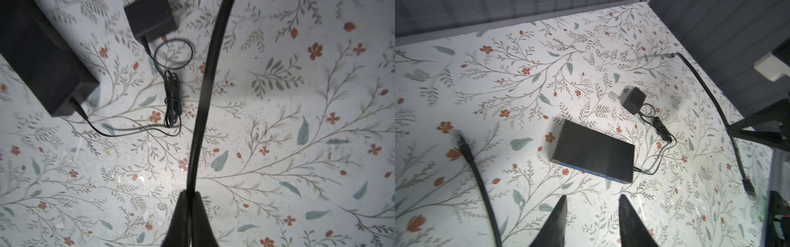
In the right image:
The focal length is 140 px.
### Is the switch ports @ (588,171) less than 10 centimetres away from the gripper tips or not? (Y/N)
N.

